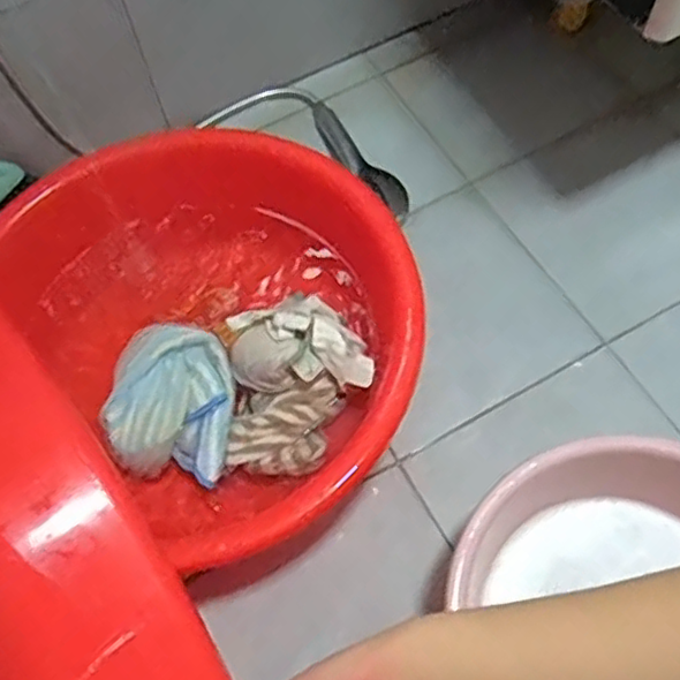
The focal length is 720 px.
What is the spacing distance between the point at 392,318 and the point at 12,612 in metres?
0.449

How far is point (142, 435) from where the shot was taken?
2.600 feet

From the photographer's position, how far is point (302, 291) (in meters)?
0.880

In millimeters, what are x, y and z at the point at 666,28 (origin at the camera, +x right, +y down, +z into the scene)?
(305, -291, 671)

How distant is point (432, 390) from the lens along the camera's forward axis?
3.013 ft

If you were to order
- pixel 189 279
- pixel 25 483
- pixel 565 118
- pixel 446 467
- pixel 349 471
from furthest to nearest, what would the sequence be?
pixel 565 118
pixel 189 279
pixel 446 467
pixel 349 471
pixel 25 483

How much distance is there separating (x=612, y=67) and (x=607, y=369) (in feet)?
1.530

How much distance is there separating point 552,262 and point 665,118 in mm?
306

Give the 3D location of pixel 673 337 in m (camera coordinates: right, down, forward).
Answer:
(0.418, -0.004, 0.901)

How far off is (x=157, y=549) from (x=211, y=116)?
2.249ft

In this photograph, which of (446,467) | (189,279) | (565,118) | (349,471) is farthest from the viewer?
(565,118)

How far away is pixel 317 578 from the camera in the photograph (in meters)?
0.765

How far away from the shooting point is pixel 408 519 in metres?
0.808

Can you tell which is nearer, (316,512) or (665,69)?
(316,512)

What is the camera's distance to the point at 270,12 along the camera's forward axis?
1.011 meters

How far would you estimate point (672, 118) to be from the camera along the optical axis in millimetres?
1048

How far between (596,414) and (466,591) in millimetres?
313

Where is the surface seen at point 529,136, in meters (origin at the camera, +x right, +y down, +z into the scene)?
(0.268, -0.288, 1.018)

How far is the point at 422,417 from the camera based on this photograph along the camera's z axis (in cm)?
90.1

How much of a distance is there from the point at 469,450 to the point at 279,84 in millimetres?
619

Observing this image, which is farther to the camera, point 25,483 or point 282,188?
point 282,188

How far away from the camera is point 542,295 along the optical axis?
3.093 feet
